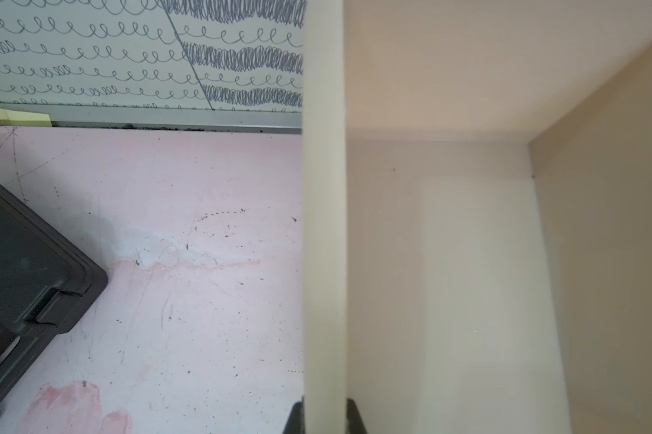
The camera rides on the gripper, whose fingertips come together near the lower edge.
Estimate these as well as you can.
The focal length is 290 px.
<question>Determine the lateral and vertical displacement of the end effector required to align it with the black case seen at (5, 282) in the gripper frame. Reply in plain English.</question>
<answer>Go 11.1 inches left and 2.0 inches down.</answer>
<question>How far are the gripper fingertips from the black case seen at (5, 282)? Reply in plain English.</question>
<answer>The gap is 12.9 inches.</answer>
